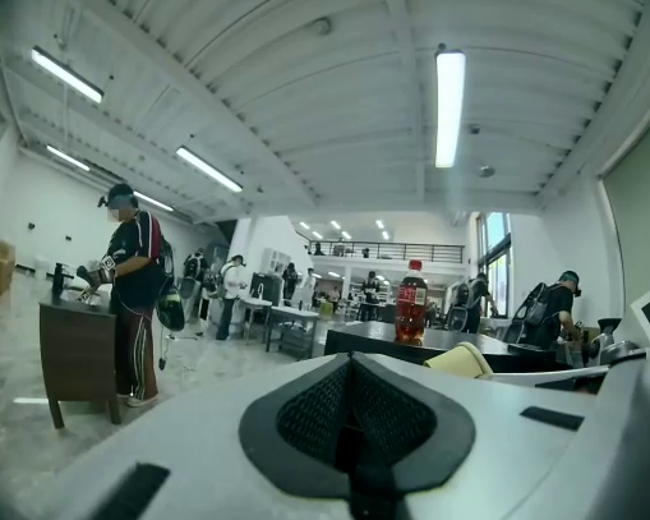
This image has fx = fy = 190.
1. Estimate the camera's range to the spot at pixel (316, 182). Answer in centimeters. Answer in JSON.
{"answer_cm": 303.5}
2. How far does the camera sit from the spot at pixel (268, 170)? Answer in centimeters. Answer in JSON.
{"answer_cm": 287.0}
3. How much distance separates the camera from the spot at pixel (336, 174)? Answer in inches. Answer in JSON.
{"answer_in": 107.9}
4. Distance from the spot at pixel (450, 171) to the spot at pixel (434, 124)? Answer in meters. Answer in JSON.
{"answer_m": 0.850}
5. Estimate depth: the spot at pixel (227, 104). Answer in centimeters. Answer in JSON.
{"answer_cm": 165.0}
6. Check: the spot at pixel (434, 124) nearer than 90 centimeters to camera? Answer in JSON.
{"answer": false}
